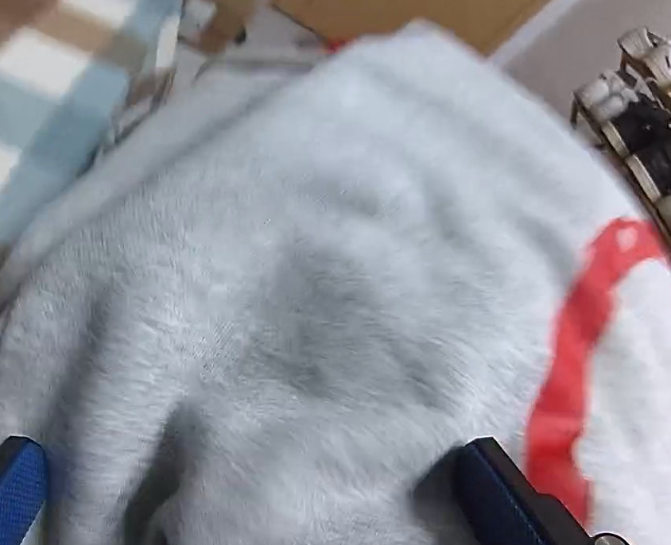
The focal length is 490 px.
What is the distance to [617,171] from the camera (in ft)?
3.412

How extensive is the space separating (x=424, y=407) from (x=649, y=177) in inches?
41.63

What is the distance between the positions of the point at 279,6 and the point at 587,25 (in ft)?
3.917

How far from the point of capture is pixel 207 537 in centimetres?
8.6

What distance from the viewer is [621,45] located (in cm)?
104.5

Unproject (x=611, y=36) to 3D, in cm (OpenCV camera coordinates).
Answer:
(102.4, -84.0, 141.6)

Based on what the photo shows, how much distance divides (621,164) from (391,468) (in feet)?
3.780

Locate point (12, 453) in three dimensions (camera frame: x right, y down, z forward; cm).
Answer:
(-6.8, 3.9, 8.3)

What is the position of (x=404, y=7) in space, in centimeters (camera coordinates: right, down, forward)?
(30.0, -102.2, 169.9)

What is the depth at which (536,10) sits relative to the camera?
5.429 feet

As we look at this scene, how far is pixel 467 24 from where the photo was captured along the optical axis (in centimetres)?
173.4

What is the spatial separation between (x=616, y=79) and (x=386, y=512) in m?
1.285

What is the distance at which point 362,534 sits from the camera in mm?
93

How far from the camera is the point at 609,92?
1027mm

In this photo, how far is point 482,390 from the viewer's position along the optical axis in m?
0.114

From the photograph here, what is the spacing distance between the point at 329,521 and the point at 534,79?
1.943m

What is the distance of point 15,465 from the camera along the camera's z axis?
0.264ft

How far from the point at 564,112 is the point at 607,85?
0.494 m
